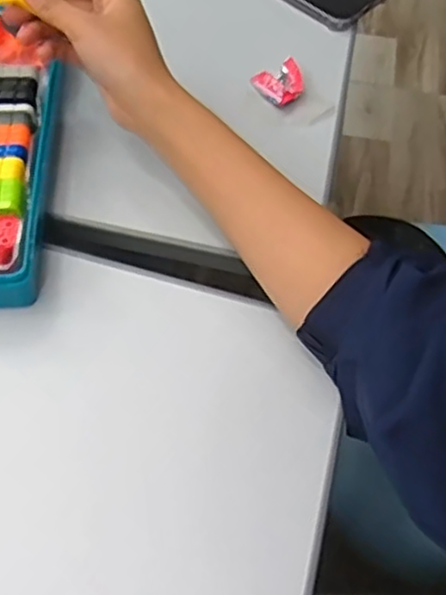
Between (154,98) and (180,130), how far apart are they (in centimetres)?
2.6

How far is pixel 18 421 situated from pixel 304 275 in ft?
0.624

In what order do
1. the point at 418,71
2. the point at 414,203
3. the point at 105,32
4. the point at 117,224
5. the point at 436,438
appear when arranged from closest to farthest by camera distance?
the point at 436,438, the point at 105,32, the point at 117,224, the point at 414,203, the point at 418,71

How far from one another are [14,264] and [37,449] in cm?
10.9

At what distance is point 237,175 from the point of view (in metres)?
0.420

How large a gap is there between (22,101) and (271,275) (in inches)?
8.67

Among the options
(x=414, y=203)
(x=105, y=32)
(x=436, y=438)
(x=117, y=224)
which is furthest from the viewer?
(x=414, y=203)

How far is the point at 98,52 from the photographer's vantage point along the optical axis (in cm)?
41.6

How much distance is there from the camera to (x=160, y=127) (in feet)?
1.384

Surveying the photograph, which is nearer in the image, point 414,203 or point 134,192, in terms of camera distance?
point 134,192

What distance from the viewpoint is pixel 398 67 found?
1.505m

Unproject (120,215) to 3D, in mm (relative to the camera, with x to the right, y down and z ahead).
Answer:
(-72, -59, 479)

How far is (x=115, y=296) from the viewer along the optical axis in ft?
1.457

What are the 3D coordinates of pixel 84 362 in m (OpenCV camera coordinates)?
(-0.086, 0.039, 0.434)

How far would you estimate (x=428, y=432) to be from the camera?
1.124ft

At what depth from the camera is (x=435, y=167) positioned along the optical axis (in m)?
1.313

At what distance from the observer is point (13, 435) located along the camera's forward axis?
1.362 feet

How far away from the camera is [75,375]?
43.1 cm

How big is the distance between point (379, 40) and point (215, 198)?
123.7cm

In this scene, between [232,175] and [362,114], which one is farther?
[362,114]

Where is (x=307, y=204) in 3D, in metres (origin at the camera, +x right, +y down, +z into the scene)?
(0.053, -0.058, 0.414)

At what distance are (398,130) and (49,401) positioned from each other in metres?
1.113

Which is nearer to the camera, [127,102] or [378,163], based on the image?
[127,102]
